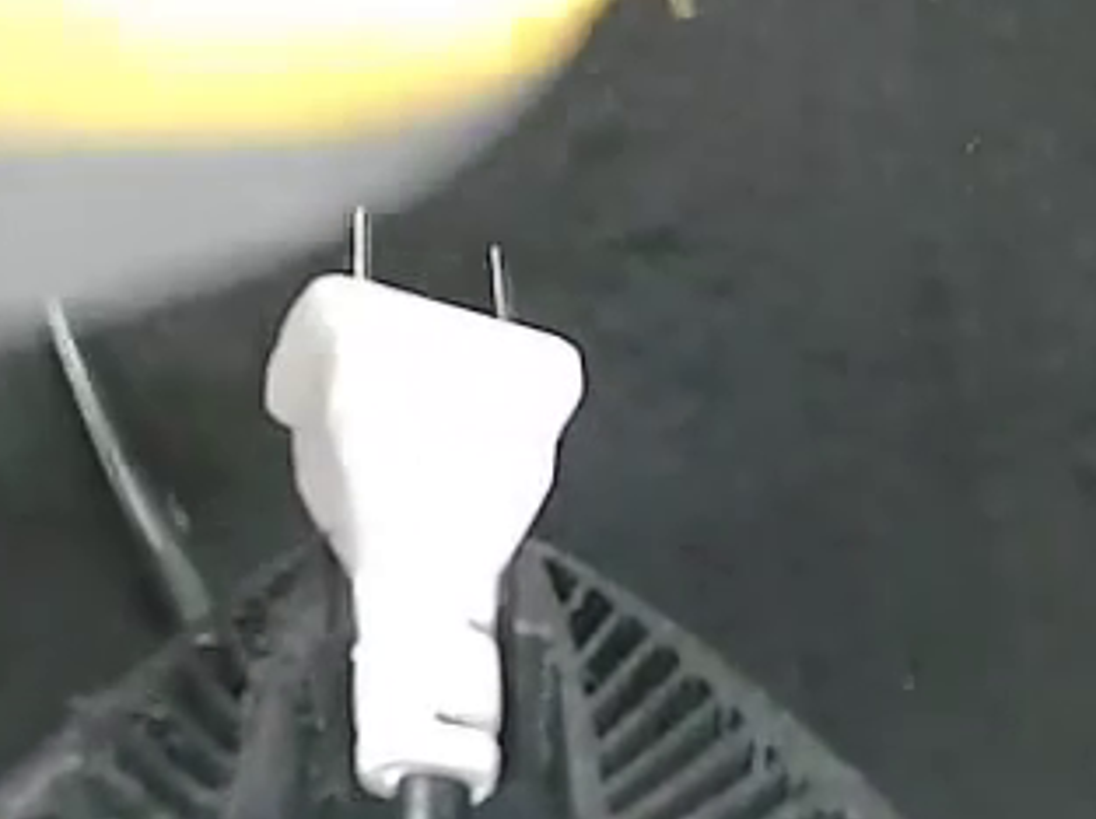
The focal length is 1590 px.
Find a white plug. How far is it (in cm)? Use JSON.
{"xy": [421, 407], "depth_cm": 12.4}
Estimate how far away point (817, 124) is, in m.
0.208
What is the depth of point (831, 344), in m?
0.200
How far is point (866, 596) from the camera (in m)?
0.191
